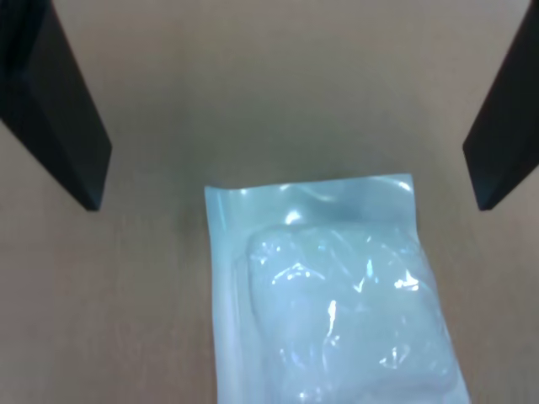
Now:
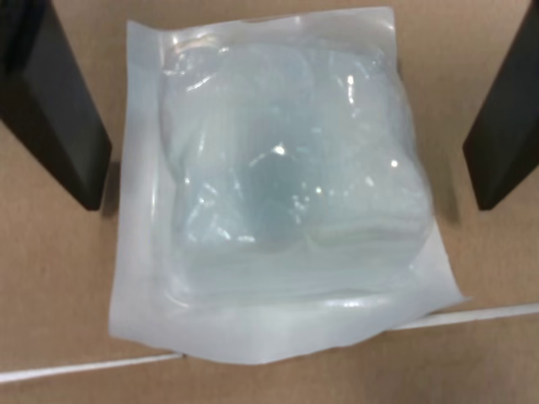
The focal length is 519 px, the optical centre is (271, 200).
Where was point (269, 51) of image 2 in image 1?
[328, 241]
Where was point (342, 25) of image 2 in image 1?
[372, 183]
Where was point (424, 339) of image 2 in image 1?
out of view
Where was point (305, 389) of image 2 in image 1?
out of view
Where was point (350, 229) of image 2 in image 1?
[398, 389]
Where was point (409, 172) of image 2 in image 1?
[439, 342]
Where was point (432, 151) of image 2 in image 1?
[449, 290]
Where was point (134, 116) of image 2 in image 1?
[215, 269]
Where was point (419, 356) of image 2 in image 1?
out of view
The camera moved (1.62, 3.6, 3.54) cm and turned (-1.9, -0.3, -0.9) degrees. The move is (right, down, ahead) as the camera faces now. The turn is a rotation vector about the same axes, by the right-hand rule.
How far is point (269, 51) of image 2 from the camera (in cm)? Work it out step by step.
Same point in image 1: (328, 241)
Lens distortion: small
Without the rotation = (328, 241) rotated by (1.9, 0.3, 0.9) degrees = (330, 225)
Shift in y = 225 - 51 = 174 px
Pixels from centre = 225 - 200 = 25 px
Depth = (focal length * move down - pixels from centre * move ahead) / shift = (519 * 3.6 - 25 * 3.54) / 174 = (1868.4 - 88.5) / 174 = 1779.9 / 174 = 10.2 cm
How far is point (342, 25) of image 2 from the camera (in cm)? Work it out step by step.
Same point in image 1: (372, 183)
Lens distortion: small
Without the rotation = (372, 183) rotated by (1.9, 0.3, 0.9) degrees = (375, 167)
Shift in y = 167 - 25 = 142 px
Pixels from centre = 167 - 200 = -33 px
Depth = (focal length * move down - pixels from centre * move ahead) / shift = (519 * 3.6 - (-33) * 3.54) / 142 = (1868.4 - (-116.82)) / 142 = 1985.22 / 142 = 14.0 cm
